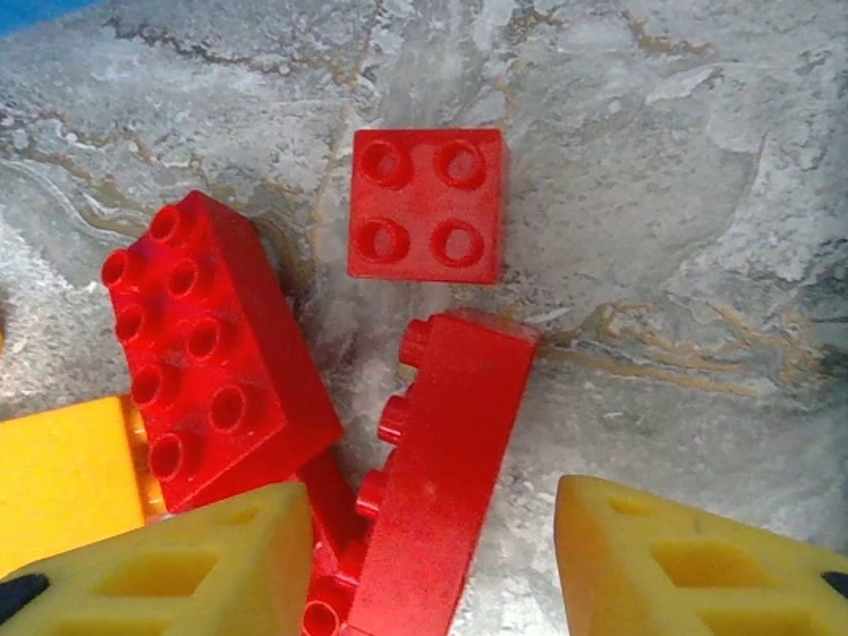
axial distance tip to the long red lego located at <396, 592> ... 1.6 centimeters.
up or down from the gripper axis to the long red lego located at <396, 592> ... Down.
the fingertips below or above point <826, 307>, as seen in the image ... Below.
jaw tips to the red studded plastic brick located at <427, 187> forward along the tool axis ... 5.3 centimeters.
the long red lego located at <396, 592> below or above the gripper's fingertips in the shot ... Below.
